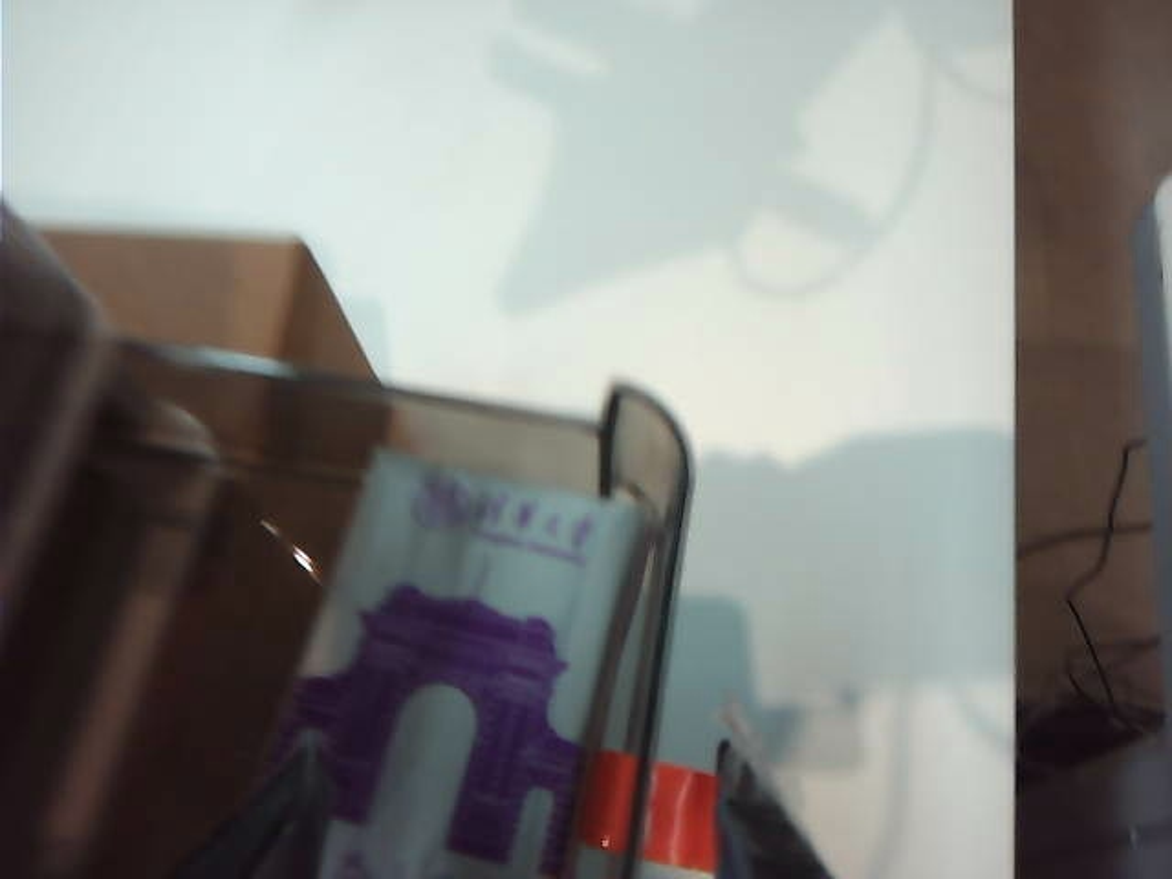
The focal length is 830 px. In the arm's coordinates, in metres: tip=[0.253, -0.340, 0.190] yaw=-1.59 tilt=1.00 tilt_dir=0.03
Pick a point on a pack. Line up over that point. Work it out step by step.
Pack: at (460, 696)
Where the gripper would land: (556, 804)
Error right in the picture ~ -0.016 m
Error up in the picture ~ 0.016 m
Picture right, in the arm's axes = (cos(yaw), sin(yaw)) = (cos(-1.59), sin(-1.59)) = (-0.019, -1.000)
Picture up, in the arm's axes = (-sin(yaw), cos(yaw)) = (1.000, -0.019)
Move = error right * picture right + error up * picture up = -0.016 * (-0.019, -1.000) + 0.016 * (1.000, -0.019) = (0.016, 0.016) m
Goal = tip + move = (0.253, -0.340) + (0.016, 0.016) = (0.269, -0.324) m
Distance to move = sqrt(0.016**2 + 0.016**2) = 0.023 m
Lined up already (within 0.02 m)? 0.023 >= 0.02, so no
